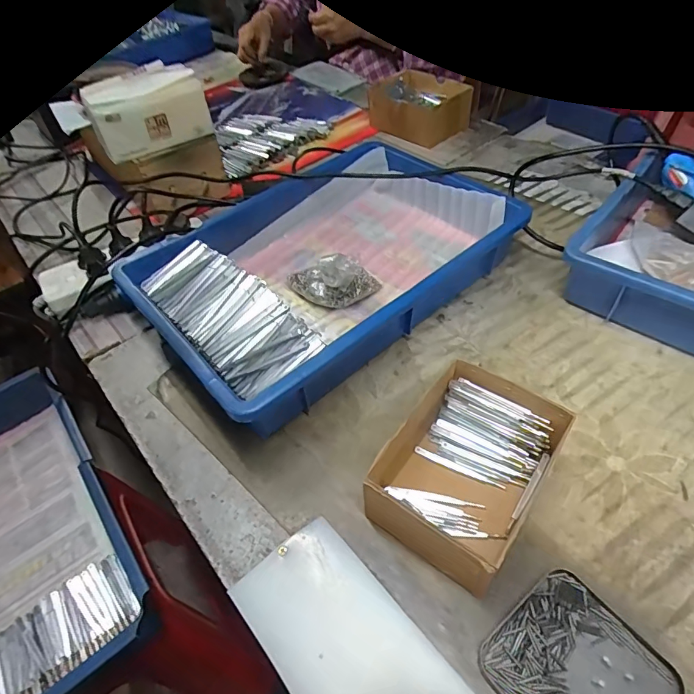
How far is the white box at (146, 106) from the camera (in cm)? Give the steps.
Opposite edges: (94, 130), (204, 92)
Real size ≈ 15.7 cm
Apparent size = √((204 - 94)² + (130 - 92)²) = 116 px
Focal length ≈ 450 px
Depth = focal length · real size / apparent size = 450 · 15.7 / 116 = 60.9 cm
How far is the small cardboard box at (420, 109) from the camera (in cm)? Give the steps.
Opposite edges: (368, 106), (471, 106)
Real size ≈ 18.5 cm
Apparent size = 471 - 368 = 103 px
Depth = focal length · real size / apparent size = 450 · 18.5 / 103 = 80.8 cm
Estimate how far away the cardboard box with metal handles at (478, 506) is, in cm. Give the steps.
Opposite edges: (513, 382), (421, 558)
Real size ≈ 16.6 cm
Apparent size = √((513 - 421)² + (558 - 382)²) = 199 px
Depth = focal length · real size / apparent size = 450 · 16.6 / 199 = 37.5 cm
